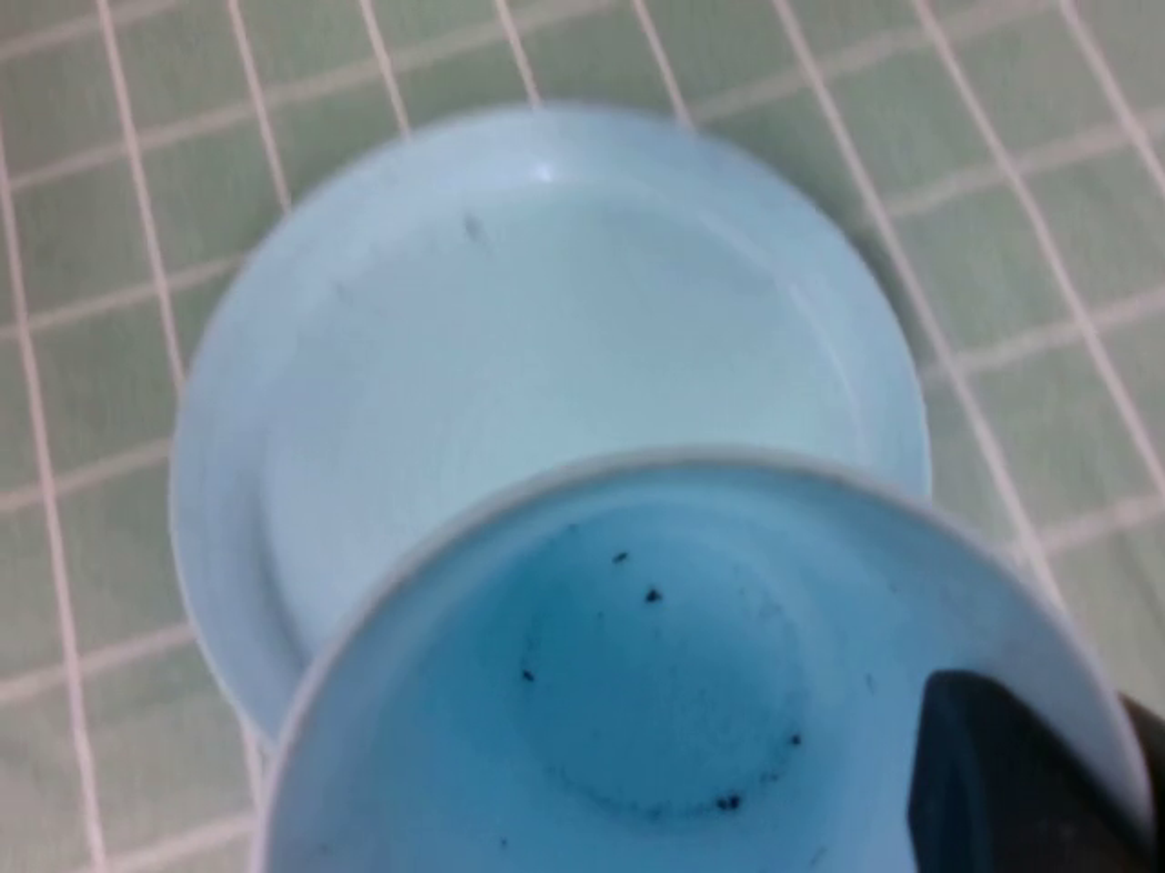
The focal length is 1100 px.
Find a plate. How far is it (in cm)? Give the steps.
Location: (528, 291)
Edge pixels: (171, 499), (850, 248)
Apparent size = √((850 - 171)² + (499 - 248)²) = 724 px
Real size ≈ 20.7 cm
Depth = focal length · real size / apparent size = 1100 · 20.7 / 724 = 31.5 cm
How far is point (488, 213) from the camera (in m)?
0.340
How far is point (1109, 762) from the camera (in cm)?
9.5
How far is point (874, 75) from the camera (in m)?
0.355
